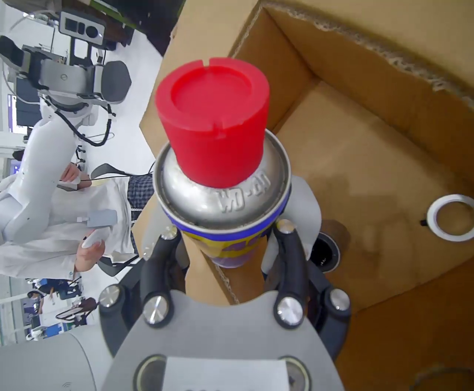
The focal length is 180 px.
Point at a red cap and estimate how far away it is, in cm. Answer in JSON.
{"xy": [213, 110], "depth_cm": 5.2}
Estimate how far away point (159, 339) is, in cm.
5.1
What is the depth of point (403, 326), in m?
0.151
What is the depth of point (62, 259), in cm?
69.1
